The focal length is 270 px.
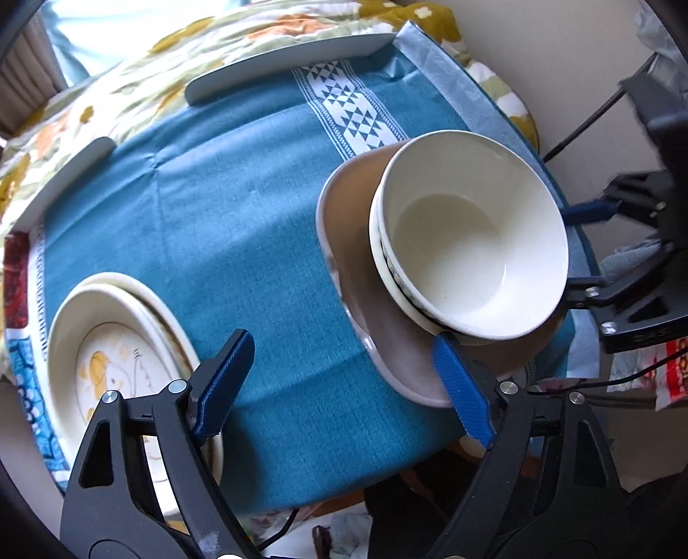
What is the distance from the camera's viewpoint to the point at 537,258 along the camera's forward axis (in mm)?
116

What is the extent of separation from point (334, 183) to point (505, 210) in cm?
10.0

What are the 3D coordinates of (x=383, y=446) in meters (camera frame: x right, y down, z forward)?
(0.027, 0.124, 0.146)

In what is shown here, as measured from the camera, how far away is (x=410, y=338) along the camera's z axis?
0.367 feet

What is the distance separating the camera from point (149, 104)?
0.446m

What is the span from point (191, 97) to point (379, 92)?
0.203 metres

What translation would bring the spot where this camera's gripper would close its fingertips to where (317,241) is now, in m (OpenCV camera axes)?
(-0.019, -0.050, 0.055)

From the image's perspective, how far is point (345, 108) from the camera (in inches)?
8.82

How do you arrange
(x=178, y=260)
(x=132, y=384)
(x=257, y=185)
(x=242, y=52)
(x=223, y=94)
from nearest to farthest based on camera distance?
(x=132, y=384) < (x=178, y=260) < (x=257, y=185) < (x=223, y=94) < (x=242, y=52)

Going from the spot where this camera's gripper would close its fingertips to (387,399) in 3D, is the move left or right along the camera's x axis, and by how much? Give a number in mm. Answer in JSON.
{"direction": "right", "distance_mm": 29}

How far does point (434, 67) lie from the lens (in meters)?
0.211

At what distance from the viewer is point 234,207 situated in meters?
0.189

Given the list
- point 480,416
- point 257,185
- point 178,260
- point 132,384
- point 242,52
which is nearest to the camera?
point 480,416

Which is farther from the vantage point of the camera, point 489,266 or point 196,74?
point 196,74

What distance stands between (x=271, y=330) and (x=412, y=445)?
0.126 m

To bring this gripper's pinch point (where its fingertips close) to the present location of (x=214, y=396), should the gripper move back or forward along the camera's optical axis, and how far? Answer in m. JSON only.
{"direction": "back", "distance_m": 0.057}

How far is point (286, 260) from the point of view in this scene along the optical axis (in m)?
0.180

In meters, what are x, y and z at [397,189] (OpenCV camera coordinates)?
(0.025, -0.036, 0.123)

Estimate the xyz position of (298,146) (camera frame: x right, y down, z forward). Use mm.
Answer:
(-39, -99, 208)

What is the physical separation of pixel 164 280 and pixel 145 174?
116 millimetres

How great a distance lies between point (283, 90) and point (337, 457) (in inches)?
12.81

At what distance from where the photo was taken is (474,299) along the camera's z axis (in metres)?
0.131

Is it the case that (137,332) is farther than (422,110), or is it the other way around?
(422,110)

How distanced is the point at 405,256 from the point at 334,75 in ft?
0.776

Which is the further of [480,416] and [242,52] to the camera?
[242,52]

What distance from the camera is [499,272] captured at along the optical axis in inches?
5.32

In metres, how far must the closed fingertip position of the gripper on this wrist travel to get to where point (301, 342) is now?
0.046
